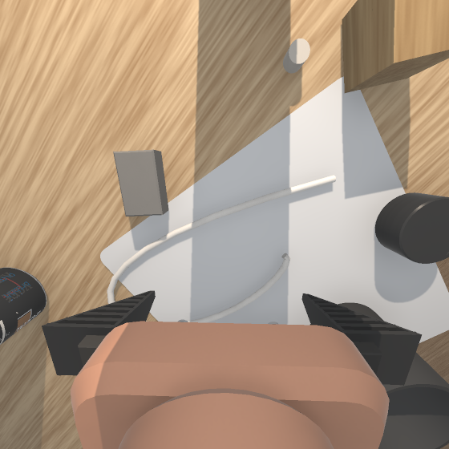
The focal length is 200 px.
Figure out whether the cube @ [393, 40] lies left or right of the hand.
Relative to the gripper, the cube @ [393, 40] is on the right.

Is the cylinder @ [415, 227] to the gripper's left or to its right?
With respect to the fingers, the cylinder @ [415, 227] is located on the right.

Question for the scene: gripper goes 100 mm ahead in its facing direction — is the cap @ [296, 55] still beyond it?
no

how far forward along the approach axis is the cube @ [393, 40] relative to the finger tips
Ignoring sideways offset, the cube @ [393, 40] is ahead of the fingertips along the gripper's pointing direction by 3.5 cm.

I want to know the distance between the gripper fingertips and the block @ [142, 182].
The Euclidean distance from the gripper fingertips to the block @ [142, 182] is 11.5 cm.

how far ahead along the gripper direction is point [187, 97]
The gripper's remaining advance to be level with point [187, 97] is 8.5 cm.

